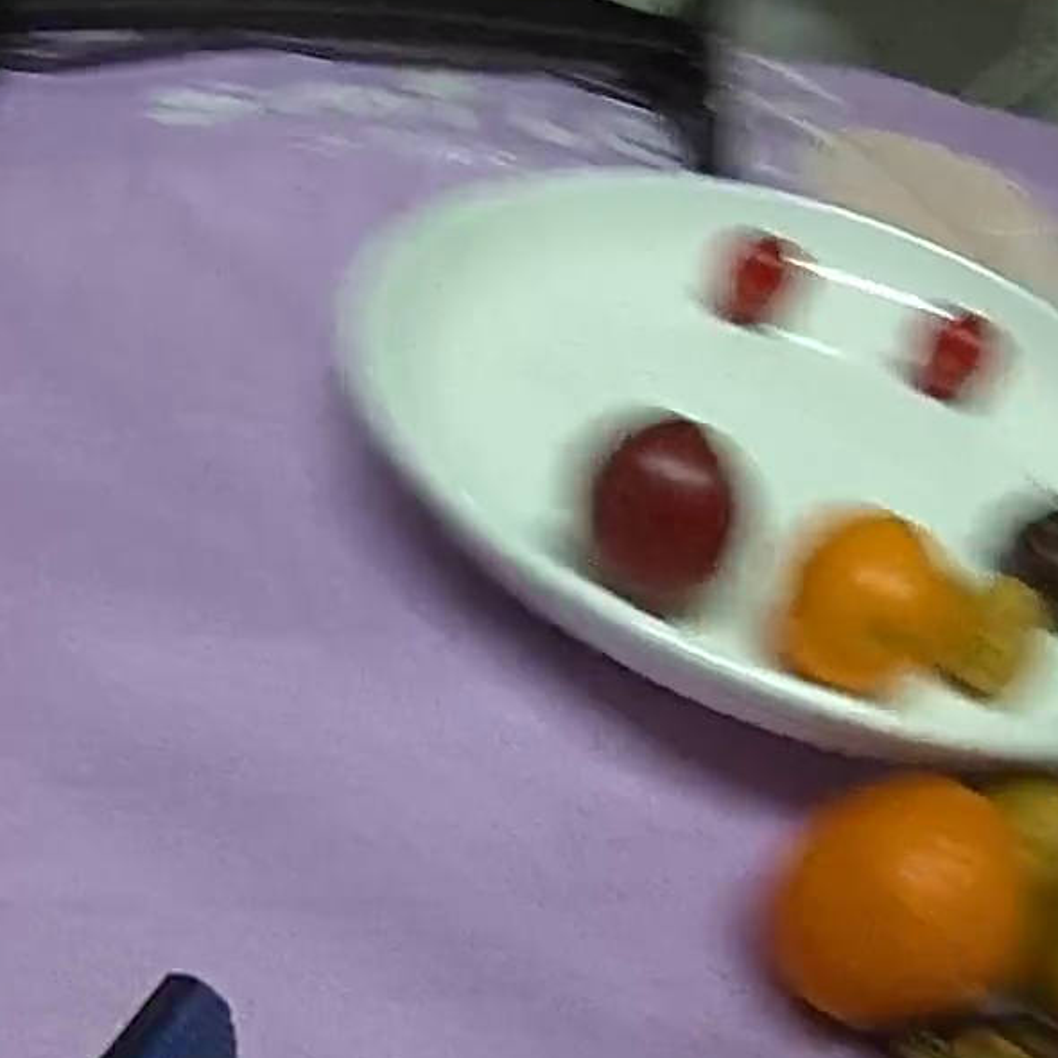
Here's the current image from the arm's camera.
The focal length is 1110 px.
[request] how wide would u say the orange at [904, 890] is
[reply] 4.4 cm
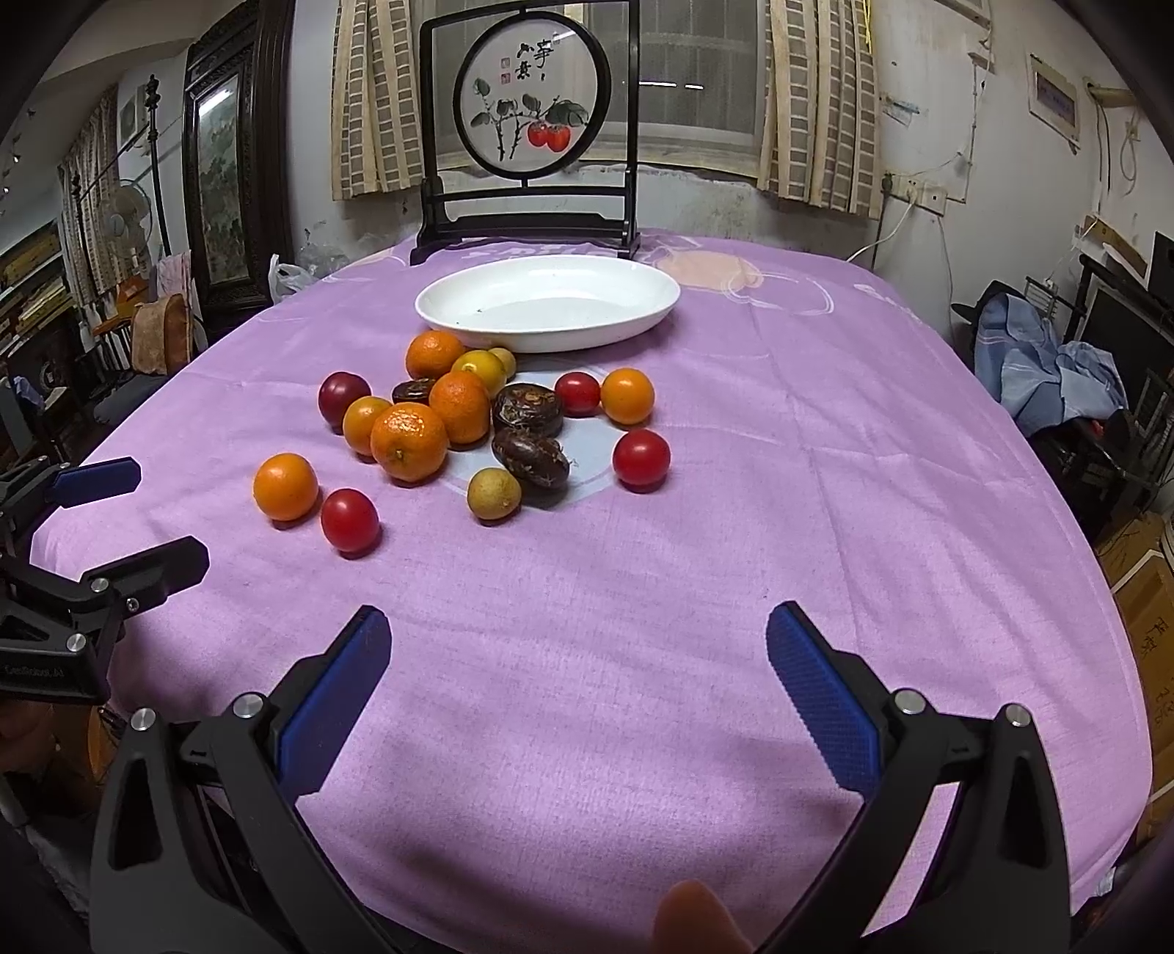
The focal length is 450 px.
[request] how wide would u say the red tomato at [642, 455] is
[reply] 3.0 cm
